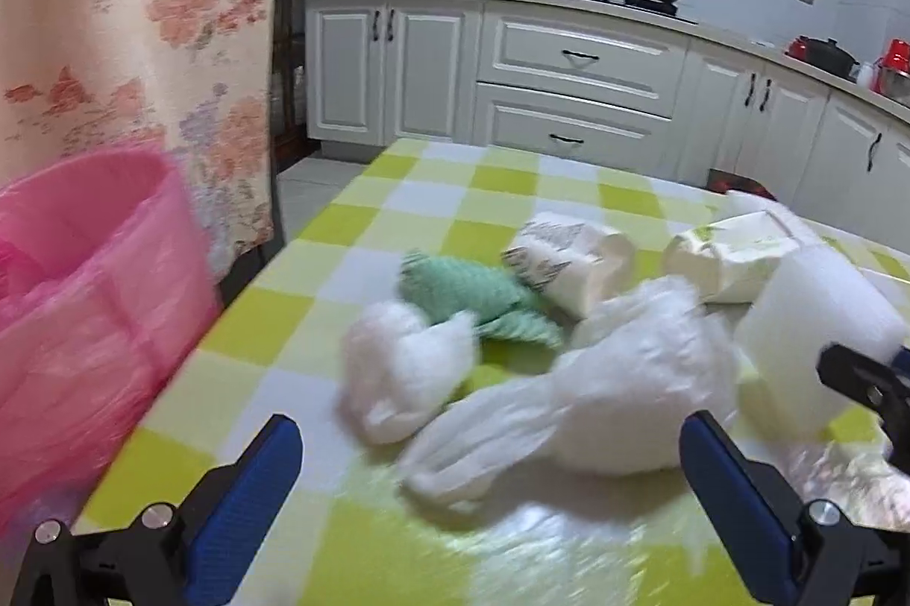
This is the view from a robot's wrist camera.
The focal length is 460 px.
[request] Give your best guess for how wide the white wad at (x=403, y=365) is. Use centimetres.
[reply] 5 centimetres.
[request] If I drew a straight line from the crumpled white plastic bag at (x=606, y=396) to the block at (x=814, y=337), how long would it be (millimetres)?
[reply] 105 millimetres.
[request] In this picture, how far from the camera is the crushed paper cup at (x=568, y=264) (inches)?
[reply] 9 inches.
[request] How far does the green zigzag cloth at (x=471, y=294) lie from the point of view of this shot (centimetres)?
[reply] 22 centimetres.
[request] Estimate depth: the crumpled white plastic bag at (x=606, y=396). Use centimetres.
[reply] 15 centimetres.
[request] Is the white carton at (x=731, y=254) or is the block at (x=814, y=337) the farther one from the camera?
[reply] The white carton.
